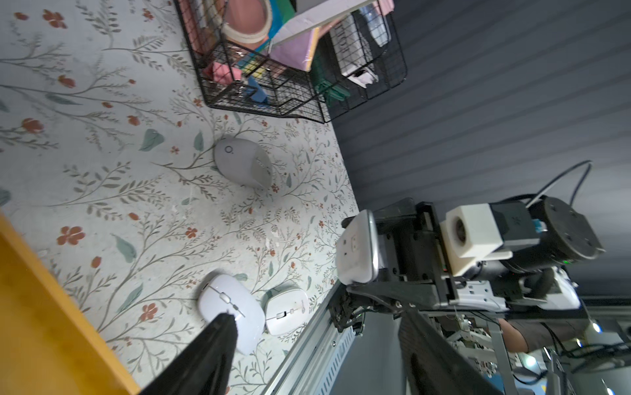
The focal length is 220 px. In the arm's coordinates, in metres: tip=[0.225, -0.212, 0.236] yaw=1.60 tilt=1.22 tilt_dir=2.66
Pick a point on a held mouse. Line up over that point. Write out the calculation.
Held mouse: pixel (356, 253)
Where the gripper would land: (129, 324)
Gap right in the image: about 0.095 m
Gap up in the image: about 0.051 m
Image right, in the arm's axes = (cos(yaw), sin(yaw)) = (cos(1.60), sin(1.60)) = (-0.029, 1.000)
Image up, in the arm's axes = (-sin(yaw), cos(yaw)) = (-1.000, -0.029)
Move = gap right * image right + gap up * image up = 0.095 * (-0.029, 1.000) + 0.051 * (-1.000, -0.029) = (-0.054, 0.094) m
Target = tip + move = (0.225, -0.212) + (-0.054, 0.094) = (0.171, -0.118) m
Distance to move = sqrt((-0.054)^2 + 0.094^2) = 0.108 m
Lined up to begin with (within 0.02 m)? 0.108 >= 0.02, so no
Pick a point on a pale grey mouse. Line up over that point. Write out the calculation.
Pale grey mouse: pixel (244, 162)
Where the gripper would land: (129, 324)
Gap right in the image: about 0.070 m
Gap up in the image: about 0.203 m
Image right, in the arm's axes = (cos(yaw), sin(yaw)) = (cos(1.60), sin(1.60)) = (-0.029, 1.000)
Image up, in the arm's axes = (-sin(yaw), cos(yaw)) = (-1.000, -0.029)
Move = gap right * image right + gap up * image up = 0.070 * (-0.029, 1.000) + 0.203 * (-1.000, -0.029) = (-0.205, 0.064) m
Target = tip + move = (0.225, -0.212) + (-0.205, 0.064) = (0.020, -0.148) m
Distance to move = sqrt((-0.205)^2 + 0.064^2) = 0.215 m
Lined up to begin with (within 0.02 m)? 0.215 >= 0.02, so no
